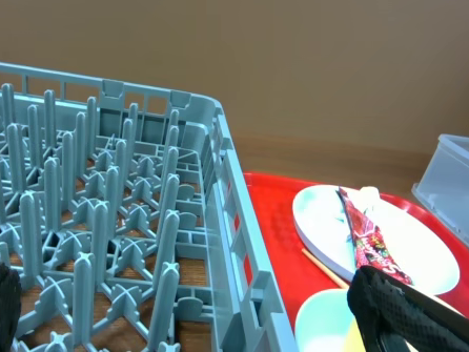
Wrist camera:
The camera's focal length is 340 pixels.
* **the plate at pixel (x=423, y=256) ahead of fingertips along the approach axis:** 0.24 metres
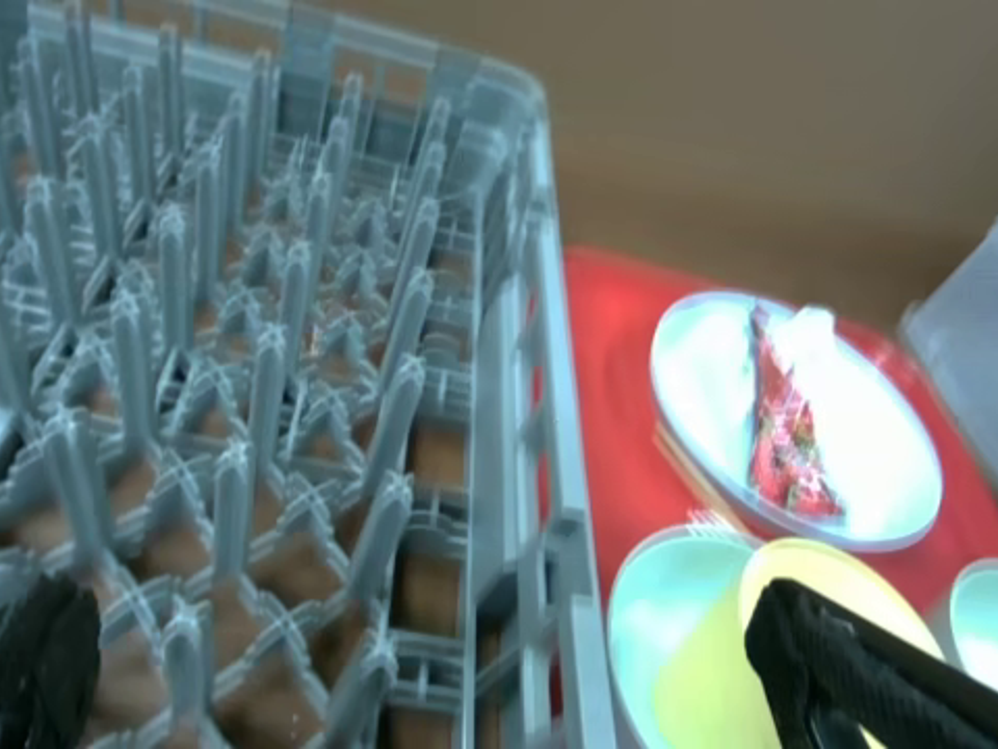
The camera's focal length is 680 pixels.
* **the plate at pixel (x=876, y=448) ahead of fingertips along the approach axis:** 0.29 metres
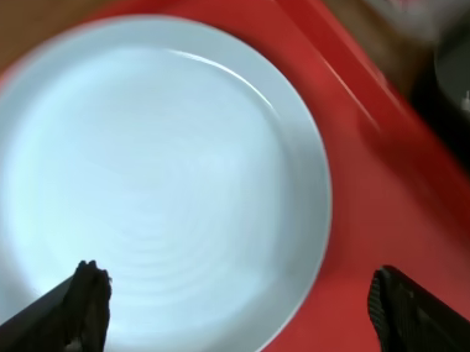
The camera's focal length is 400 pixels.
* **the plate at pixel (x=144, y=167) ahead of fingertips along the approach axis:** 0.12 metres
